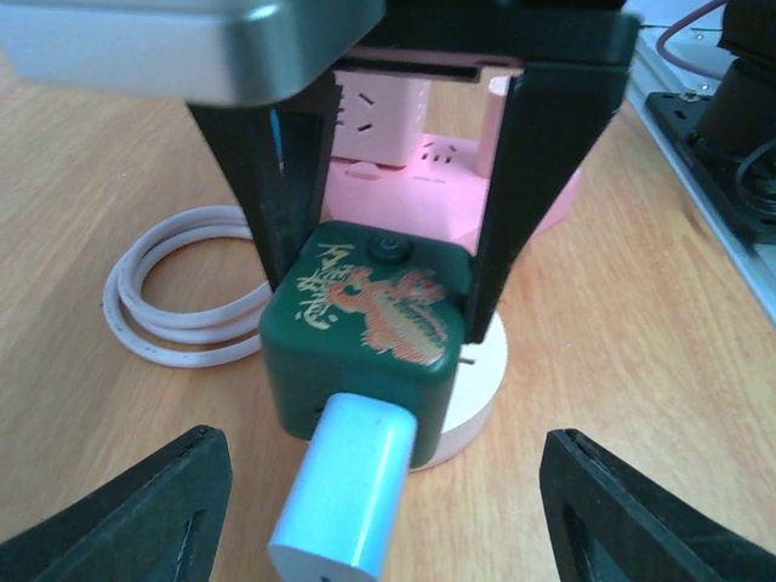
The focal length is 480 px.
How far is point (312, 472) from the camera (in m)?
0.11
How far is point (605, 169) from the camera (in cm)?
35.8
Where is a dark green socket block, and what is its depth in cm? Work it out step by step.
Position in the image: (361, 318)
Opposite edges: (265, 313), (457, 361)
Apparent size = sqrt((457 - 265)^2 + (361 - 313)^2) = 198 px
Physical size: about 5.4 cm
Depth = focal length * physical size / apparent size = 480 * 5.4 / 198 = 13.1 cm
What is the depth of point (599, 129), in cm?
9.5
